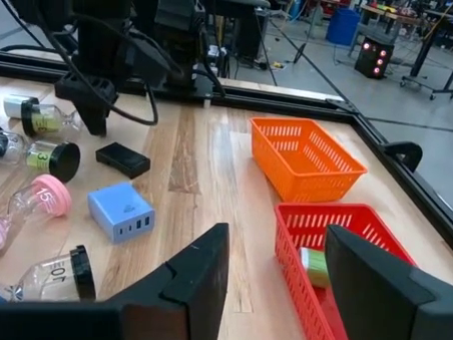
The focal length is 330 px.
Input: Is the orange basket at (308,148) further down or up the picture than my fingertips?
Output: up
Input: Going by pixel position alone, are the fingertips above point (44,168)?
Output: no
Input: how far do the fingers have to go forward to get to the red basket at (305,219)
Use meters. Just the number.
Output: 0.206
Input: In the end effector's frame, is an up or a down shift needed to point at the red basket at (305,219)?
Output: down
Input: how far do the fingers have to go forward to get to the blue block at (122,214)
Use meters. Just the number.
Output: 0.187
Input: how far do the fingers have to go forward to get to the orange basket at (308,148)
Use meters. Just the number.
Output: 0.416
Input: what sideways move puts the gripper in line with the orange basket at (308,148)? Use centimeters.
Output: right by 8.7
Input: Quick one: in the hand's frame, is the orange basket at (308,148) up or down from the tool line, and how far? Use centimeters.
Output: down by 8.1
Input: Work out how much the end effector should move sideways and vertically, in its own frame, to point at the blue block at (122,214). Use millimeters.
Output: left by 131; down by 85
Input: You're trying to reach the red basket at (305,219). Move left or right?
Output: right
